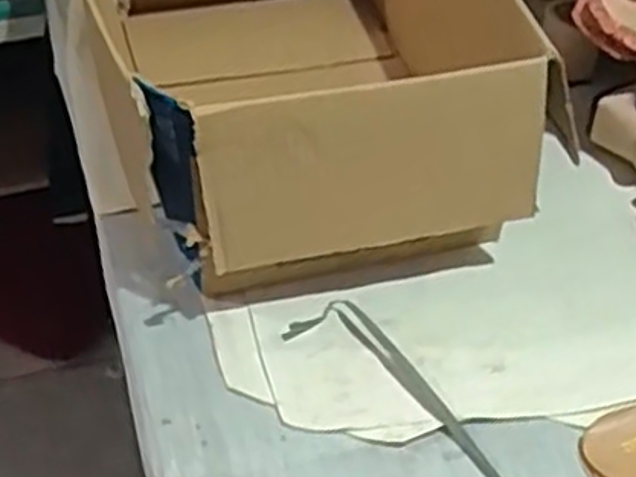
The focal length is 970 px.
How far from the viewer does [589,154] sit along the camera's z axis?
794mm

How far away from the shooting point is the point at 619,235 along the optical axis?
76.1 cm

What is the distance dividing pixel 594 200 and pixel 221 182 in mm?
334

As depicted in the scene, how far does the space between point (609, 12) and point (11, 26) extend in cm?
74.6

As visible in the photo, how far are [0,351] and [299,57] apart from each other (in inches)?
35.61

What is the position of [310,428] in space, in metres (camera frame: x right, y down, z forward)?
(-0.005, 0.127, 0.635)

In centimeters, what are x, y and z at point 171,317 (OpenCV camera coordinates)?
(-10.4, 5.7, 69.2)

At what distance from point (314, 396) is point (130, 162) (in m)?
0.39

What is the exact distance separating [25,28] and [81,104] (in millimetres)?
320

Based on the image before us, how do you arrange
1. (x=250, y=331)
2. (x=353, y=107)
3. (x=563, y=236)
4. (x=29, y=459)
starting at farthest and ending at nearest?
(x=29, y=459) → (x=563, y=236) → (x=250, y=331) → (x=353, y=107)

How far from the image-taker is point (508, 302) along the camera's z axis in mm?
710

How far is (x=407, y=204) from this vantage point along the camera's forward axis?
0.66 m

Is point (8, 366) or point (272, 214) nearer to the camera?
point (272, 214)

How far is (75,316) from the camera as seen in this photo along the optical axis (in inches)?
60.92

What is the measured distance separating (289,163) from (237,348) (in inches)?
5.65

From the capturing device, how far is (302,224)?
25.39 inches

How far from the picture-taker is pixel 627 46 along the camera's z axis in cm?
73.4

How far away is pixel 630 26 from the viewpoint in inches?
29.40

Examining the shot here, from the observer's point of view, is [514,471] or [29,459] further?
[29,459]

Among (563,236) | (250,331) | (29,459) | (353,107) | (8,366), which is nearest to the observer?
(353,107)

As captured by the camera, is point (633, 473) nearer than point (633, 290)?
Yes

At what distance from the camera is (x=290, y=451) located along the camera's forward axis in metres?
0.62

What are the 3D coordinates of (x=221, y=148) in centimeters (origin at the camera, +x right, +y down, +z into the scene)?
(-5.8, -5.4, 59.4)
